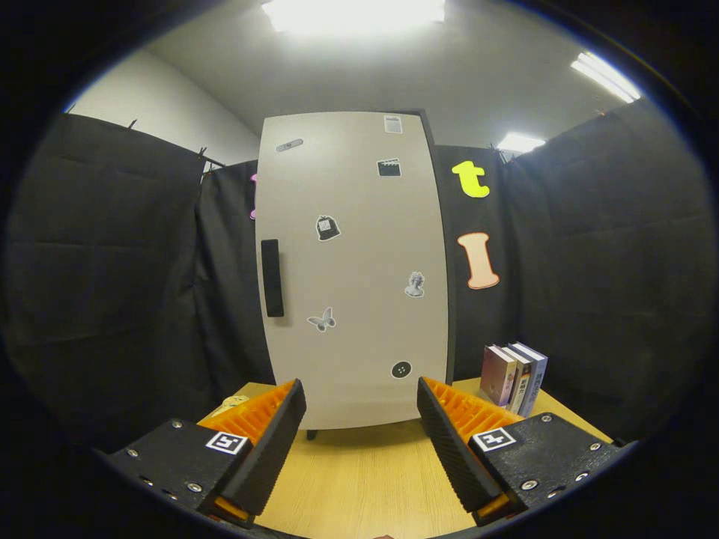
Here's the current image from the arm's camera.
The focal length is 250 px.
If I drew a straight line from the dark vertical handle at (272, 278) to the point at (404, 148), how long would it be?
38.7 centimetres
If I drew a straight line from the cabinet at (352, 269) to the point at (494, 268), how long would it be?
95.4 centimetres
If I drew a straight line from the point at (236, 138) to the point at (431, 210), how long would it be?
282.5 centimetres
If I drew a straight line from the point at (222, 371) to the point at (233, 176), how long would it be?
129.6 centimetres
